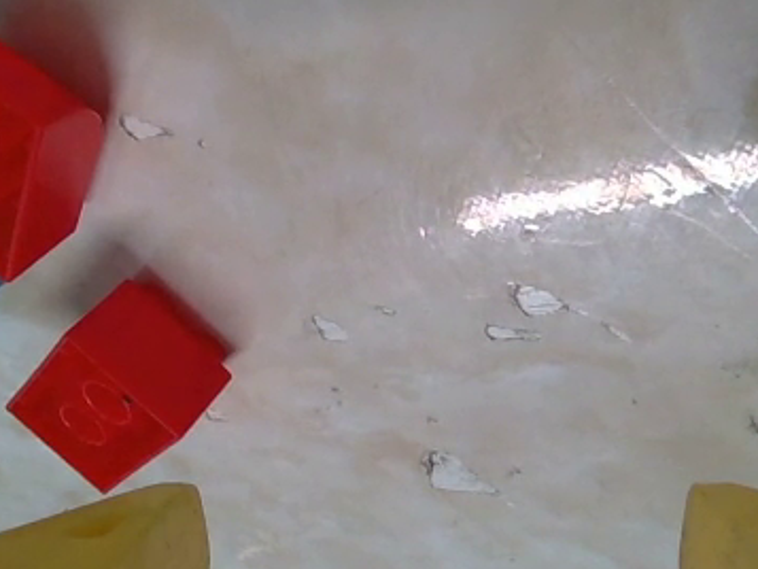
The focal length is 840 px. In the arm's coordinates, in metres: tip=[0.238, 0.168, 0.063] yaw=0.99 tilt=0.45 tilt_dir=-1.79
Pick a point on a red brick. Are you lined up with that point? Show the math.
Red brick: pixel (122, 378)
Going straight down, the gripper lands at: (585, 249)
Gap right in the image ≈ -0.085 m
Gap up in the image ≈ -0.042 m
Image right, in the arm's axes = (cos(yaw), sin(yaw)) = (cos(0.99), sin(0.99)) = (0.549, 0.836)
Image up, in the arm's axes = (-sin(yaw), cos(yaw)) = (-0.836, 0.549)
Move = gap right × image right + gap up × image up = -0.085 × (0.549, 0.836) + (-0.042) × (-0.836, 0.549) = (-0.012, -0.094) m
Target = tip + move = (0.238, 0.168) + (-0.012, -0.094) = (0.226, 0.074) m
Distance to move = √((-0.012)² + (-0.094)²) = 0.095 m
Lined up (within 0.02 m)? 0.095 ≥ 0.02, so no
